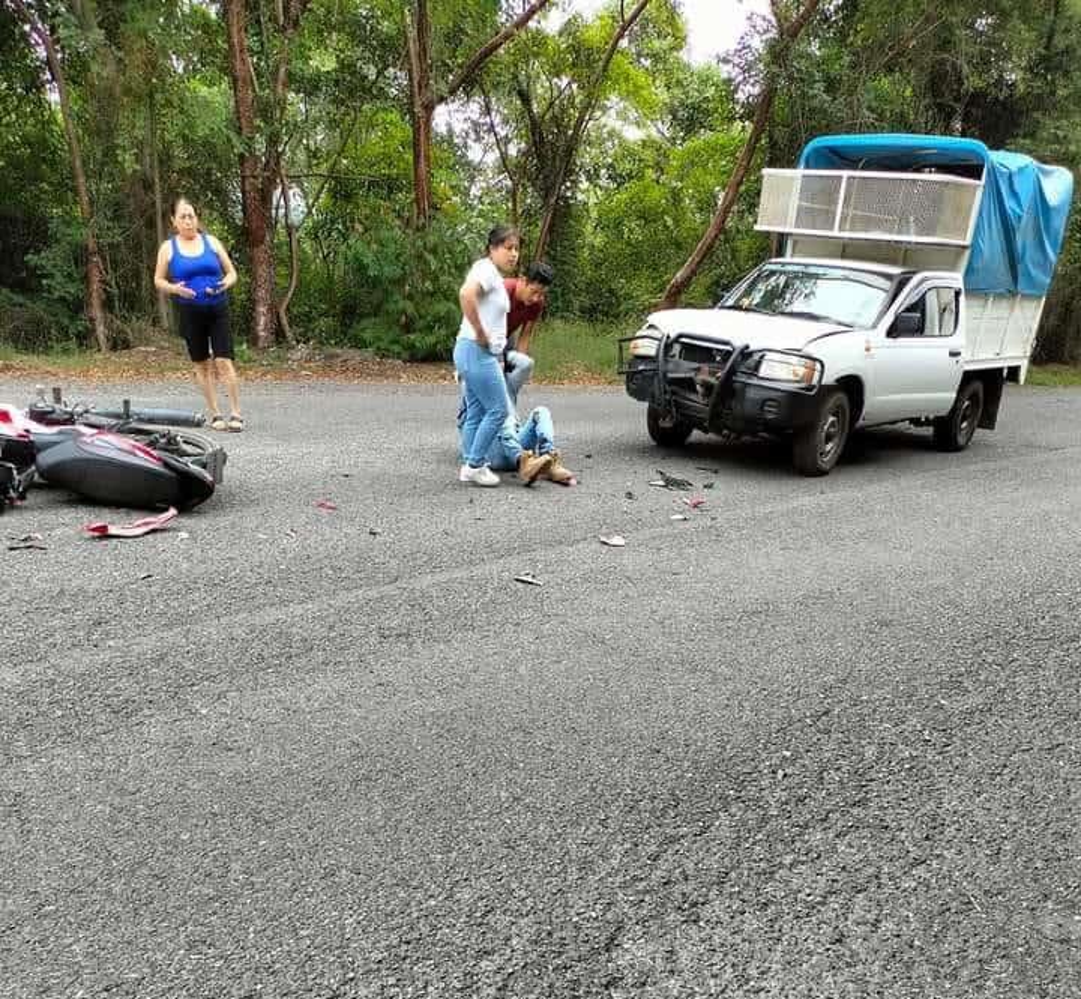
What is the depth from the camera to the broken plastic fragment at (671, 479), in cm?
777.7
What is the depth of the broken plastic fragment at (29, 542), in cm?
507.4
